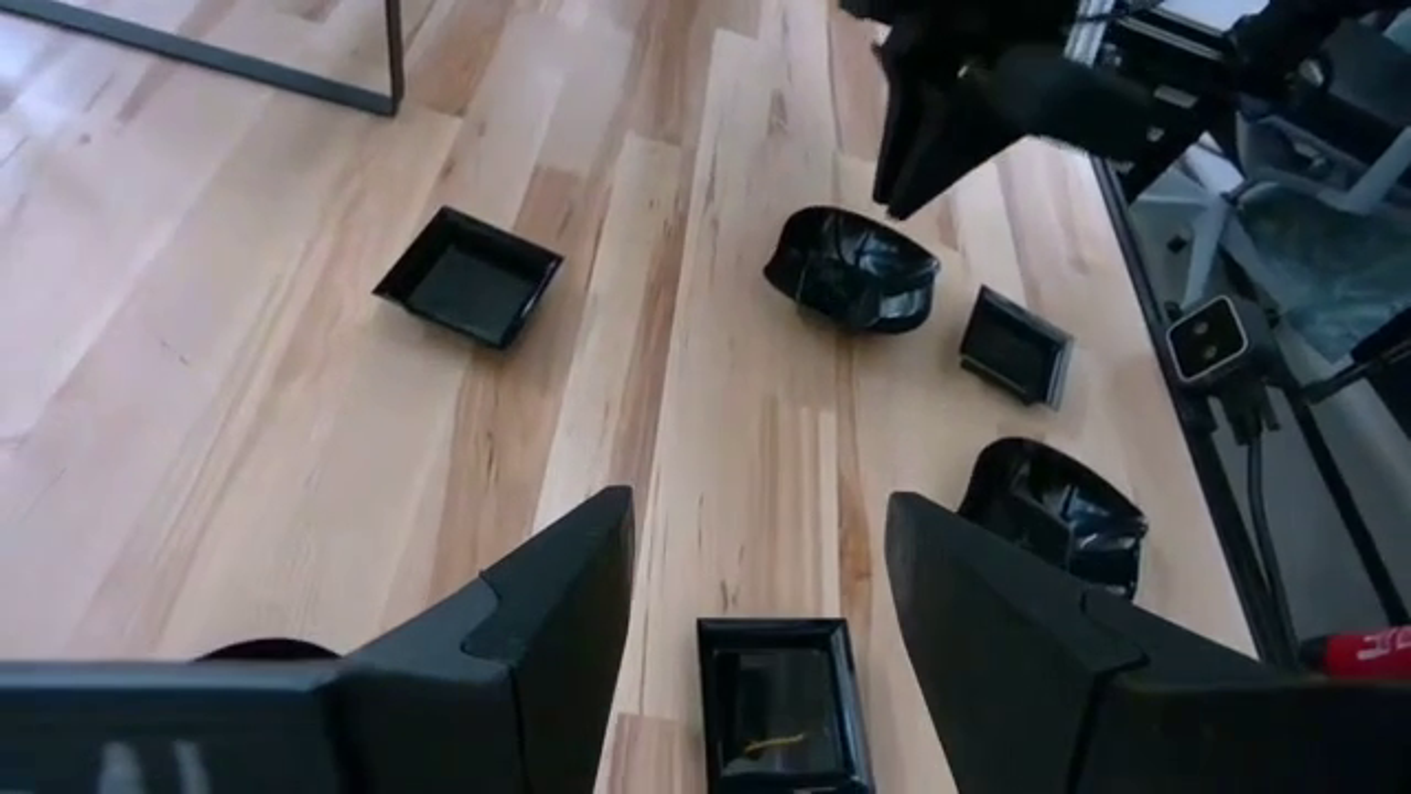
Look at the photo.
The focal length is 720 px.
> I'm about to grab the small square black plate at (x=468, y=279). How wide is it? (Unit: inches) Round it.
2 inches
> i need the depth for the small square black plate at (x=468, y=279)
a) 26 inches
b) 13 inches
b
